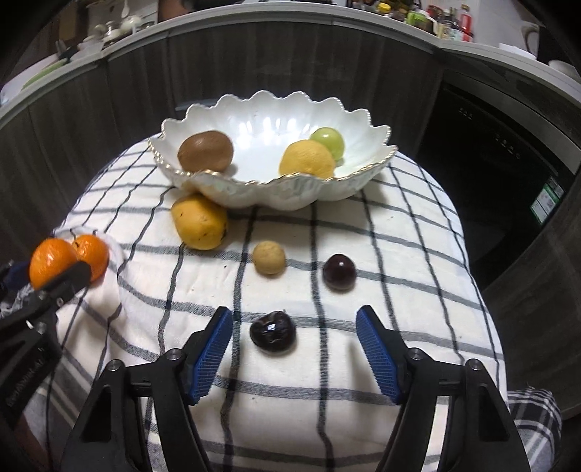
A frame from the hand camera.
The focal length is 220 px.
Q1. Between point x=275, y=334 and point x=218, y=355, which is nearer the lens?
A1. Point x=218, y=355.

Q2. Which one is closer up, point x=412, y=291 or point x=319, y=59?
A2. Point x=412, y=291.

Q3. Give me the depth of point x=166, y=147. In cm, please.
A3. About 21.2 cm.

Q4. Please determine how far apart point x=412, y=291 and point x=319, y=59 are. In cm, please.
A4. About 77.0 cm.

